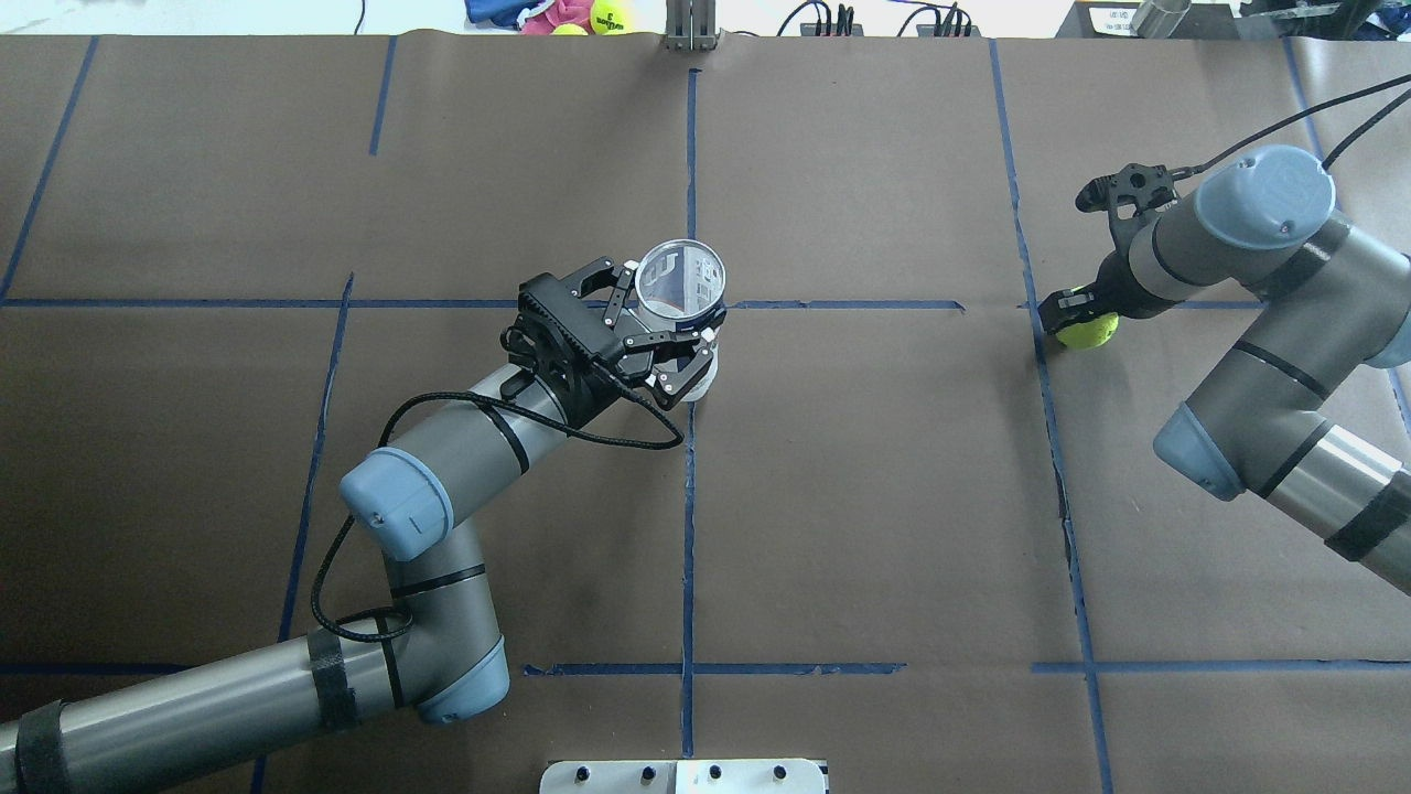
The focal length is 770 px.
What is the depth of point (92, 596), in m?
0.77
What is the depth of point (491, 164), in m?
0.97
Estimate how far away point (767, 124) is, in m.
0.99
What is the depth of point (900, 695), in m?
0.75
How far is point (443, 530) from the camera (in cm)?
53.4
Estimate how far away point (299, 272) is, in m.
0.91
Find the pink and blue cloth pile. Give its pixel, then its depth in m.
(525, 17), 1.155 m
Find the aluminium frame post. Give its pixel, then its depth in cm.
(690, 24), 99.1 cm
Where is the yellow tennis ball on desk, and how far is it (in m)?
(605, 17), 1.124 m
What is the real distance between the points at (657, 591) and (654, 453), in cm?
14.5
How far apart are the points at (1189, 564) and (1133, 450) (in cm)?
12.6
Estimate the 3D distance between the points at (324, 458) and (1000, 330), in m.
0.76
